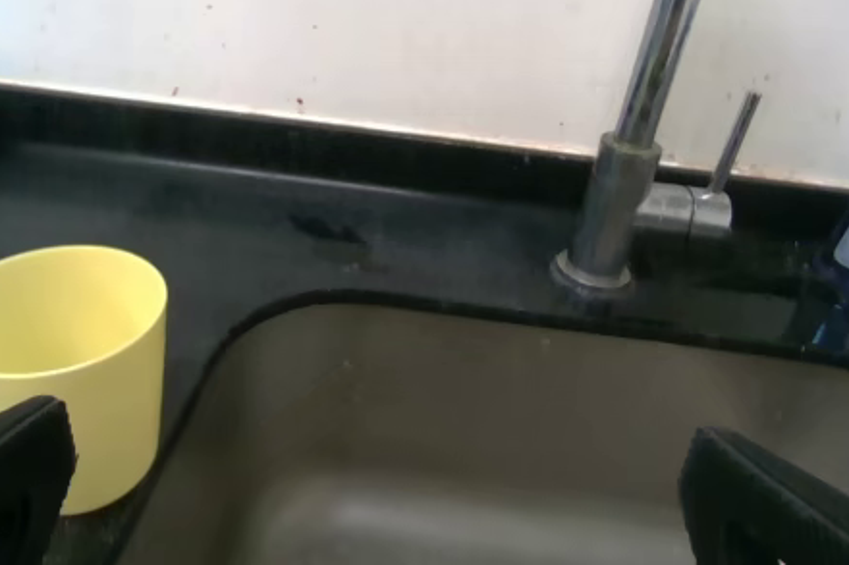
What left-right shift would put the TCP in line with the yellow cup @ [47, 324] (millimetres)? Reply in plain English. To line the gripper up with the yellow cup @ [47, 324], it needs to move 138 mm to the left.
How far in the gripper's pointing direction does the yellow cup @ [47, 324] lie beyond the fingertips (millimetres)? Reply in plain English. Moving straight along its axis, the tool tip reaches the level of the yellow cup @ [47, 324] after 135 mm.
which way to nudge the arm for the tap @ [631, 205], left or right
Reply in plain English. Measured against the claw, the tap @ [631, 205] lies right.
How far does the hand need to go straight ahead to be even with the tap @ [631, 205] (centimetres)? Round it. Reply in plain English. In the pointing direction, the distance still to close between the jaws and the tap @ [631, 205] is 28 cm.
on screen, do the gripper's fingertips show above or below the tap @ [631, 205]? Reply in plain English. In the image, the gripper's fingertips are below the tap @ [631, 205].
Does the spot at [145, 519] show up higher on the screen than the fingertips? No.
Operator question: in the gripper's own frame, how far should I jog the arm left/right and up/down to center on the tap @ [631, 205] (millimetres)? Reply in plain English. To line the gripper up with the tap @ [631, 205] in its own frame, it should move 151 mm to the right and 98 mm down.
